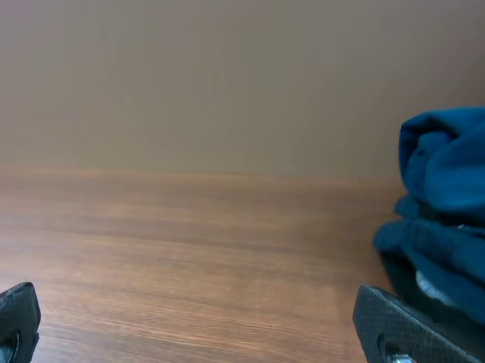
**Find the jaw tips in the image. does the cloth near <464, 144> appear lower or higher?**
higher

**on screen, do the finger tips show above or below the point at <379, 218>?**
below

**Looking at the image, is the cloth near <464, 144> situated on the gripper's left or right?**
right

